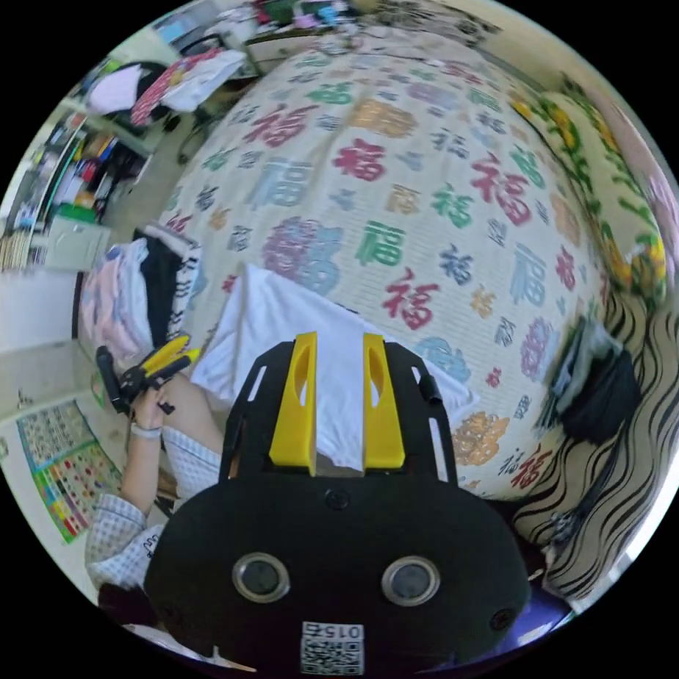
Operator: How far does the camera sit from the point at (336, 369) in millimetres? Return JSON.
Robot: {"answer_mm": 480}
Operator: I want to know how far the point at (522, 372) is from the camera. Use millimetres. Return JSON.
Robot: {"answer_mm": 445}
Operator: Now find how far the point at (336, 369) is from the point at (522, 336). Use millimetres. Return JSON.
Robot: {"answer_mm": 513}
Operator: What's the range from the camera to the point at (367, 319) in millimetres? Return JSON.
Robot: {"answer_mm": 462}
Operator: So how far is the point at (367, 319) from the point at (483, 202) in millimetres? Return JSON.
Robot: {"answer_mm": 466}
Operator: So how far away from us is the point at (522, 336) in this picture in millimetres? Return JSON.
Robot: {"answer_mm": 435}
Operator: From this vantage point, how far off is the point at (483, 202) in millimetres? Return JSON.
Robot: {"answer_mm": 405}
